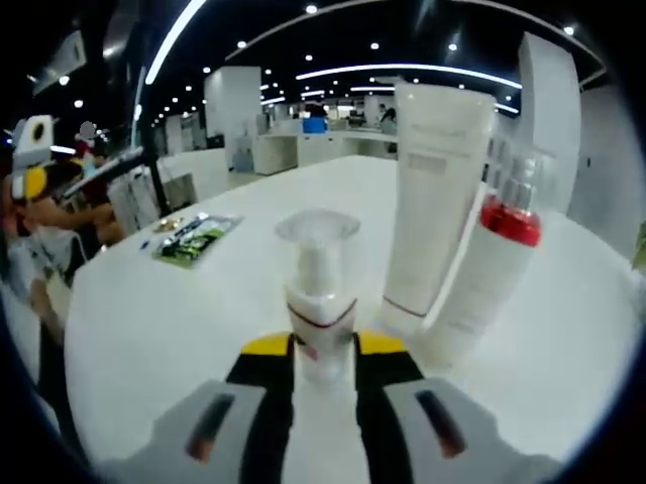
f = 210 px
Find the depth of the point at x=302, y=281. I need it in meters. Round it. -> 0.09 m.
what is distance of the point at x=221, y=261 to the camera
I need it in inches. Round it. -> 11 in.
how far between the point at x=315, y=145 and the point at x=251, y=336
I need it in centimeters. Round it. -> 282 cm.
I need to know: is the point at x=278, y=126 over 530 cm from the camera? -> Nope.
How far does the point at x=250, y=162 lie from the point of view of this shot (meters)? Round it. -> 3.79 m.
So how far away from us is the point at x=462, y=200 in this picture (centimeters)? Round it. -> 10 cm.
